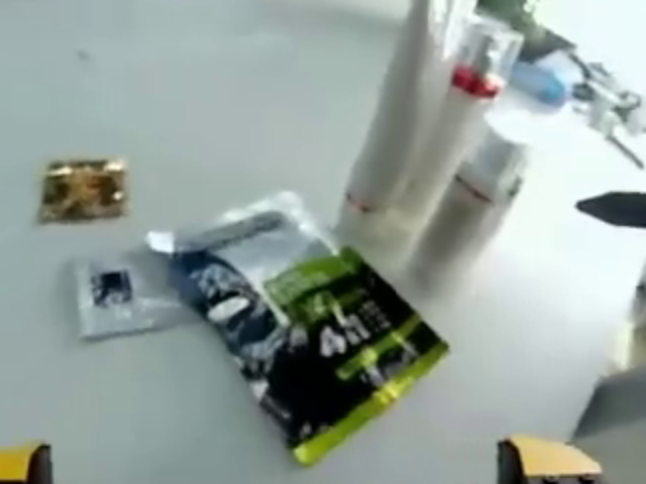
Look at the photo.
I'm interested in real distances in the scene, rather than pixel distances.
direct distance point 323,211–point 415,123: 10.5 cm
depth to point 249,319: 22.0 cm
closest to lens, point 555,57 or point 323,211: point 323,211
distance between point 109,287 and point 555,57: 97.6 cm
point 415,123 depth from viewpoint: 22.9 cm
